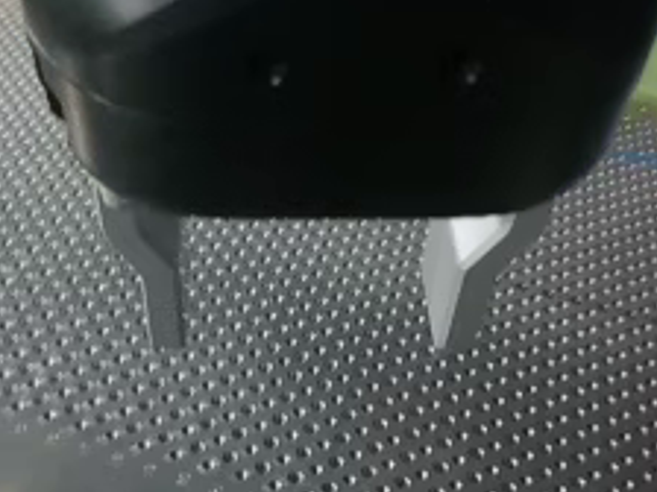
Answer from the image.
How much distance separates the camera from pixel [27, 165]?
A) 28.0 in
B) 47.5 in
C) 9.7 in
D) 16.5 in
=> A
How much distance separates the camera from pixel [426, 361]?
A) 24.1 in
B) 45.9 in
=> A
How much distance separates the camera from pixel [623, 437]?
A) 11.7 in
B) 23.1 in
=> B
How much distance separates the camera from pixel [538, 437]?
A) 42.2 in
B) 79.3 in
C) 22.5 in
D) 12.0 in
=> C
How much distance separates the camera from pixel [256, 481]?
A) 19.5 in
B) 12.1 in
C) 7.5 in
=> A
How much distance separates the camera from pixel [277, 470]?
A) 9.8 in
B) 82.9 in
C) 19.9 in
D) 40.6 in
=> C
